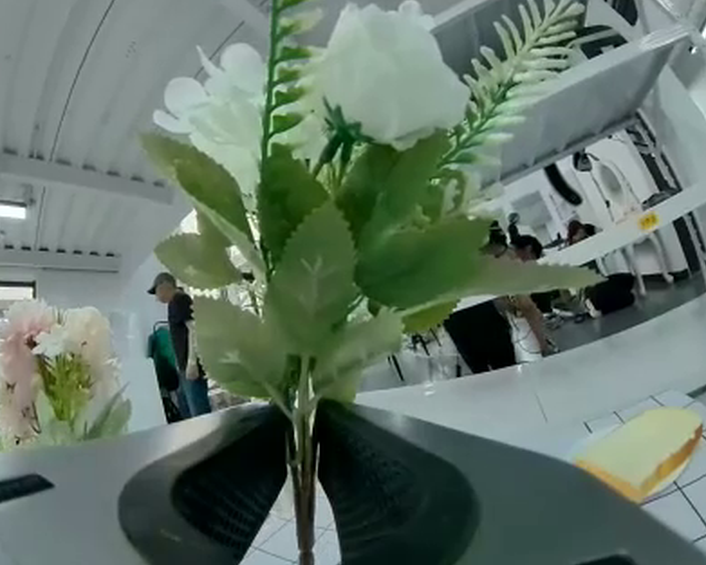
The spot at pixel (136, 55) appears at a camera distance of 104.5 cm.
The camera depth at the spot at pixel (58, 201) is 167.7 cm.
The camera's distance to the spot at pixel (134, 354) comes out to 272.4 cm.
The spot at pixel (389, 437) sits 7.9 cm from the camera.
The direct distance between the spot at pixel (351, 212) and the spot at pixel (389, 437) works out to 7.6 cm.
The spot at pixel (351, 212) sits 9.7 cm from the camera.
